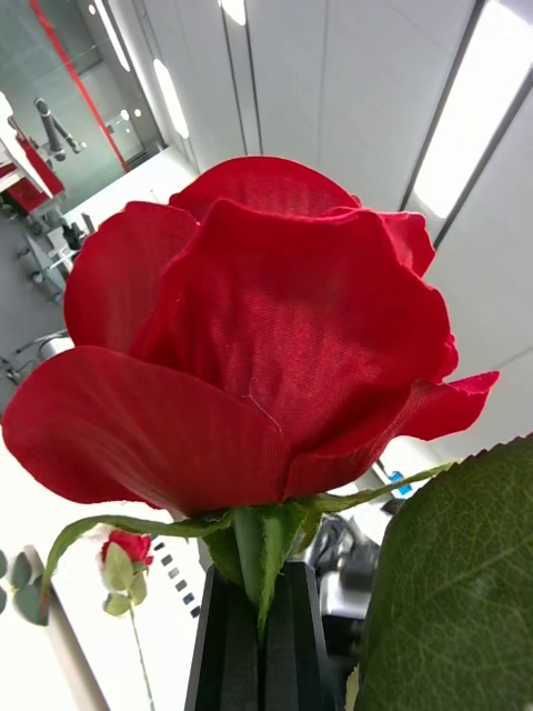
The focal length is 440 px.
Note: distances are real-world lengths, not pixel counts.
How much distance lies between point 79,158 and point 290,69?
378.4 cm

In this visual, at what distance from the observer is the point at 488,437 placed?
4.045 meters

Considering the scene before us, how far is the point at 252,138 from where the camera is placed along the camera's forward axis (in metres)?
4.370

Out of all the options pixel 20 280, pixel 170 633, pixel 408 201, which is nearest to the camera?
pixel 170 633

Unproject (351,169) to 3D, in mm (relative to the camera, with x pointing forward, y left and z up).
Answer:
(3302, -665, 1421)

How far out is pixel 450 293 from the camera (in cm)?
323.0

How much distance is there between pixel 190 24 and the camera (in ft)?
13.012

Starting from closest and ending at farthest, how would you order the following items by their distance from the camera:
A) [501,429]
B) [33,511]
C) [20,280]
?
[33,511] < [501,429] < [20,280]

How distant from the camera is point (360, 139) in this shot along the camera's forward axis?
9.794 ft

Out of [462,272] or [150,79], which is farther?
[150,79]

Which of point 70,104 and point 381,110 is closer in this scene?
point 381,110

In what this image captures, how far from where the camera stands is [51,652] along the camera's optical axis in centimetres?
49.8

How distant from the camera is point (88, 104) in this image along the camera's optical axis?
563.6 cm

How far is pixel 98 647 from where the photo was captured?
0.553 meters

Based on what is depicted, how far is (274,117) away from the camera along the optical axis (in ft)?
12.304

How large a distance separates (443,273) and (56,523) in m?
3.103

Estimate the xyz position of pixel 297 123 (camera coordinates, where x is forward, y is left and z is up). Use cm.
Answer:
(354.1, -27.0, 190.0)

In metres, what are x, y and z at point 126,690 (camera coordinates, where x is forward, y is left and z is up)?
(0.555, 0.178, -0.432)

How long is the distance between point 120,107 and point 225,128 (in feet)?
6.686

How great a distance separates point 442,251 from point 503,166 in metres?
0.865

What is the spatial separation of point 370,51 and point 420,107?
43.5cm

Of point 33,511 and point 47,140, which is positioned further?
point 47,140

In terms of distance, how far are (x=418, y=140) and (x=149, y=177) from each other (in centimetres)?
459.1
